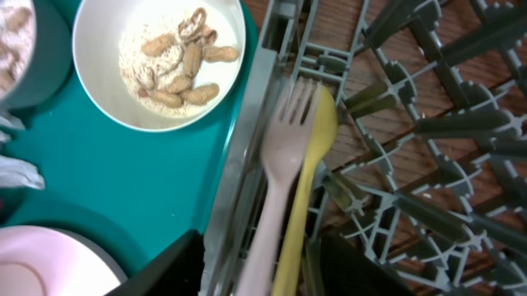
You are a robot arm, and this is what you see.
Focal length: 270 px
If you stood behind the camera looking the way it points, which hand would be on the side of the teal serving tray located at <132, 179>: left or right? left
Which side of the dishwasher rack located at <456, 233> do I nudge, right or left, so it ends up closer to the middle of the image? right
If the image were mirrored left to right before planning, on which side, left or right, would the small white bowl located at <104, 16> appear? right
